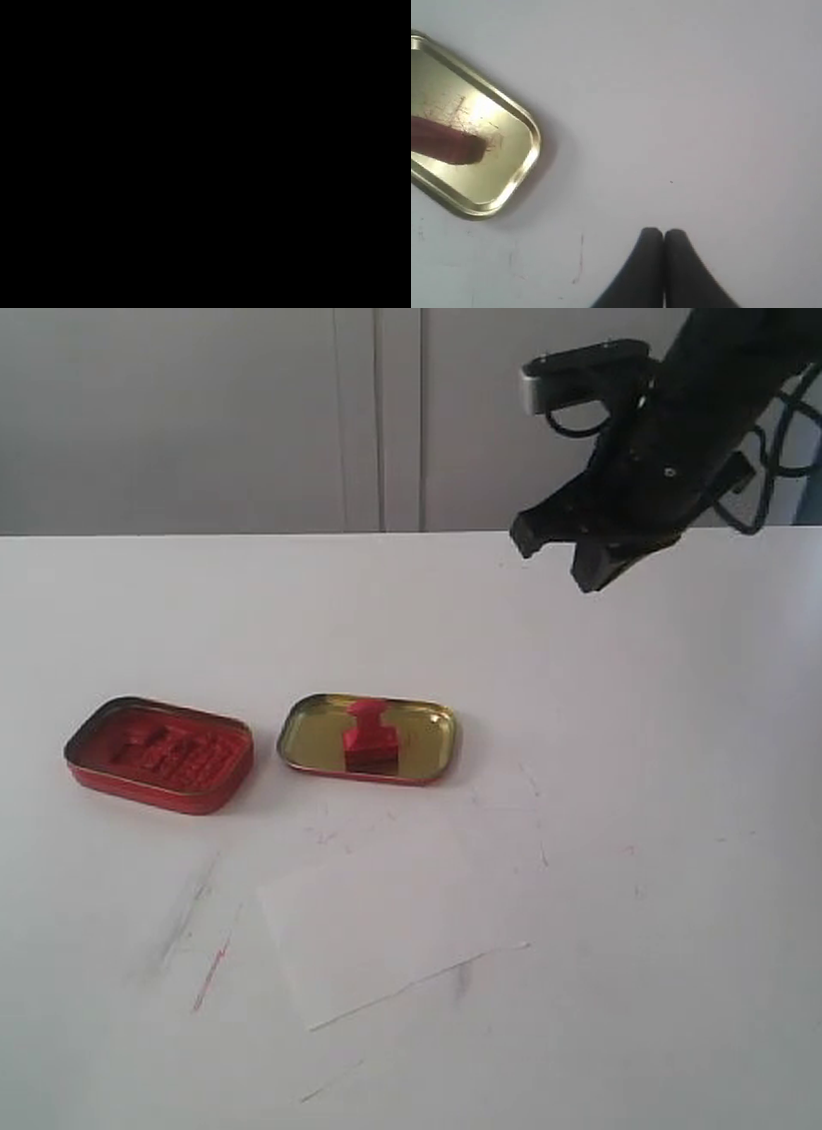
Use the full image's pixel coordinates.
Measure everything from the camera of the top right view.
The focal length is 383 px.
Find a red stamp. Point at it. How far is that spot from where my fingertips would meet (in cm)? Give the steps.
Where the fingertips would meet: at (665, 277), depth ~ 12.0 cm
Red stamp: at (446, 143), depth ~ 26.1 cm
Ahead = object depth - fingertip depth = 26.1 - 12.0 = 14.1 cm
Right of the fingertips ~ -14.5 cm
Down from the fingertips ~ -5.1 cm
Total distance = sqrt(ahead**2 + right**2 + down**2) = sqrt(14.1**2 + (-14.5)**2 + (-5.1)**2) = 20.9 cm
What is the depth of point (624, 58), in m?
0.266
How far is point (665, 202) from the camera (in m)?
0.260
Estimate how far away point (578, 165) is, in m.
0.262
